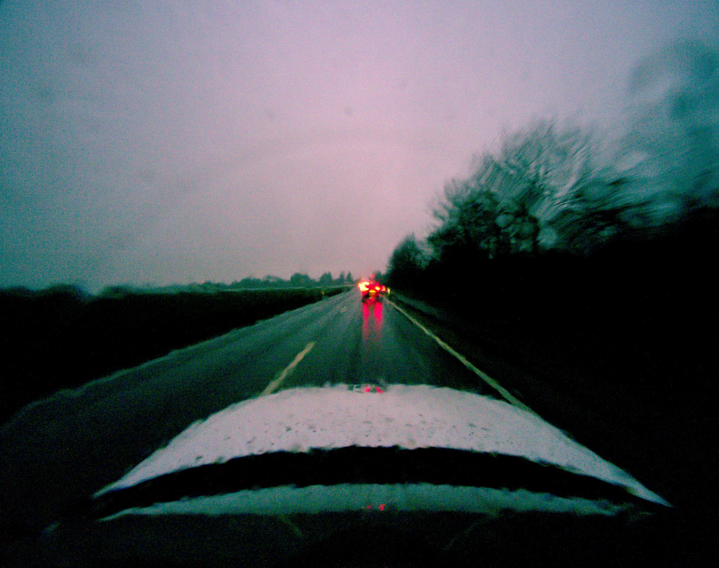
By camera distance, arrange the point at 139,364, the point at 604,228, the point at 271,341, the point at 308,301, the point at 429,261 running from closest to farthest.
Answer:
the point at 139,364 → the point at 271,341 → the point at 604,228 → the point at 308,301 → the point at 429,261

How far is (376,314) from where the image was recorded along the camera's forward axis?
24.8 m

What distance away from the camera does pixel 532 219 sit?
1798 centimetres

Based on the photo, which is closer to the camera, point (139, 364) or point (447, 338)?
point (139, 364)

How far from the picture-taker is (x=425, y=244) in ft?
64.7

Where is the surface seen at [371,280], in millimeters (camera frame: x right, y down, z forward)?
(666, -156, 24515)

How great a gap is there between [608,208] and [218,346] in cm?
1652

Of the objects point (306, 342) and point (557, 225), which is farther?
point (557, 225)

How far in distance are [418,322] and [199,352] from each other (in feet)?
23.6

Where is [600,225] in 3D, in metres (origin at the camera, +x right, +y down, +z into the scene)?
(10.48, -2.51, 11.93)

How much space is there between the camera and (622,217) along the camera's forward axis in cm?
1182

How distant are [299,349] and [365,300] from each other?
60.1 ft

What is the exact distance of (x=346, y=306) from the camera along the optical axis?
18299 mm

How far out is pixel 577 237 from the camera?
12278 mm

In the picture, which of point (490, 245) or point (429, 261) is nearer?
point (490, 245)

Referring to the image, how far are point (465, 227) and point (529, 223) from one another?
426 cm

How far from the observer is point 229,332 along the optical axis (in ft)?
30.9

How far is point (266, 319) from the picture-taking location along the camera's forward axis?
1282 centimetres

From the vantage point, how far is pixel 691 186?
8694 millimetres

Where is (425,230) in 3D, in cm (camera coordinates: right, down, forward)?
(648, -546, 2870)

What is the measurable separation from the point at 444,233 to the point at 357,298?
966 centimetres

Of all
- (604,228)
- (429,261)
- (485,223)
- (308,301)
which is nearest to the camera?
(604,228)

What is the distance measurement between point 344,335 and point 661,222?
414 inches
